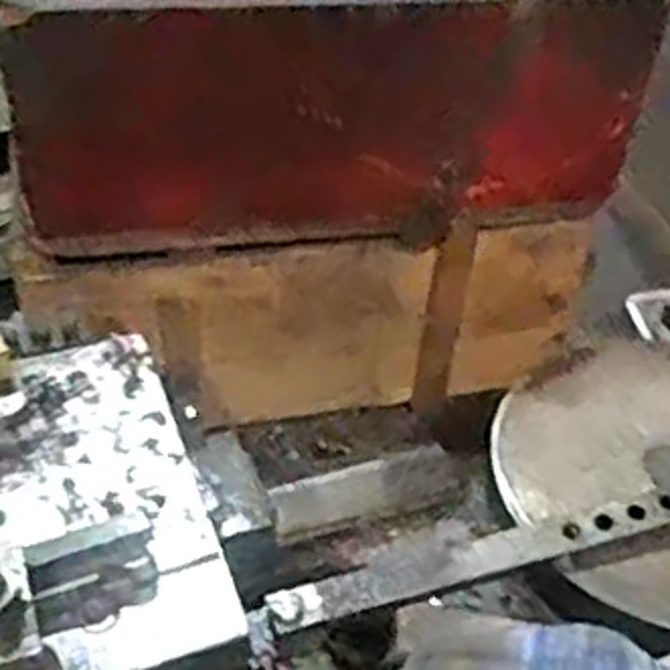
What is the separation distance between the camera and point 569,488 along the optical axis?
59.9 cm

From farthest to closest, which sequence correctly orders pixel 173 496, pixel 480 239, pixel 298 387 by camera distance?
pixel 298 387, pixel 480 239, pixel 173 496

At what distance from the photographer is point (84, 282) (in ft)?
2.175

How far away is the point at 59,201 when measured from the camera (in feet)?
2.036

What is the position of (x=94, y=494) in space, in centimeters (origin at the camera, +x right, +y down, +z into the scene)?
(-10.7, 7.1, 51.4)

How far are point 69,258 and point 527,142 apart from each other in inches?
10.59

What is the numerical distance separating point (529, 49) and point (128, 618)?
0.352 metres

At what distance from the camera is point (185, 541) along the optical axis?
1.636 ft

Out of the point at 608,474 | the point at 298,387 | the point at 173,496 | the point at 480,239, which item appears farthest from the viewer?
the point at 298,387

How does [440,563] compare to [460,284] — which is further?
[460,284]

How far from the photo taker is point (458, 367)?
799 millimetres

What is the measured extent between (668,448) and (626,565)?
81 mm

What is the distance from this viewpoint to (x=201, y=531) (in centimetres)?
50.2

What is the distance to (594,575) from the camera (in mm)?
561

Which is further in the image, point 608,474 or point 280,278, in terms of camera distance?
point 280,278

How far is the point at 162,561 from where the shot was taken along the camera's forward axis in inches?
19.34

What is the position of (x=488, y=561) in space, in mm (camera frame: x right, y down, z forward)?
(73, 107, 546)

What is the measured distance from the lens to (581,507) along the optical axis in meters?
0.591

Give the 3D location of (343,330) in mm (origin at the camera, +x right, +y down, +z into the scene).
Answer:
(6, -3, 774)

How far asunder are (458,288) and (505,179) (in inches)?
3.25

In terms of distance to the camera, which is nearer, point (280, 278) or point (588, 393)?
point (588, 393)

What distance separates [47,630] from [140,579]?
0.042 m

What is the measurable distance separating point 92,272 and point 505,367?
0.294m
